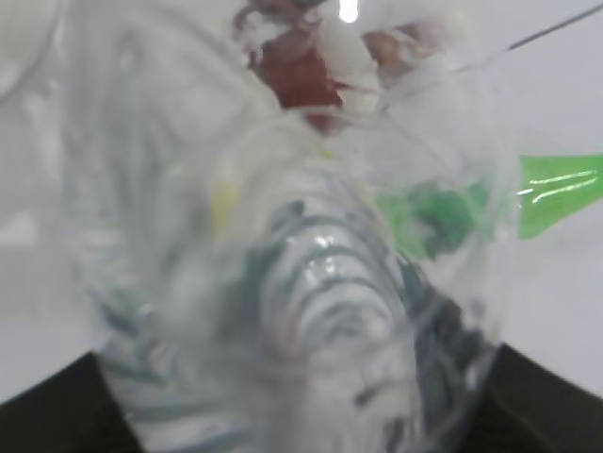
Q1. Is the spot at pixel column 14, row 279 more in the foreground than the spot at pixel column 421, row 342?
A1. No.

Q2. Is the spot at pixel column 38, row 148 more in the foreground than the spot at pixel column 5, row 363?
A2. No.

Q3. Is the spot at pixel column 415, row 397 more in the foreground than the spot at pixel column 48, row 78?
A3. Yes.

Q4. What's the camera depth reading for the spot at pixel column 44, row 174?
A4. 8.8 inches.

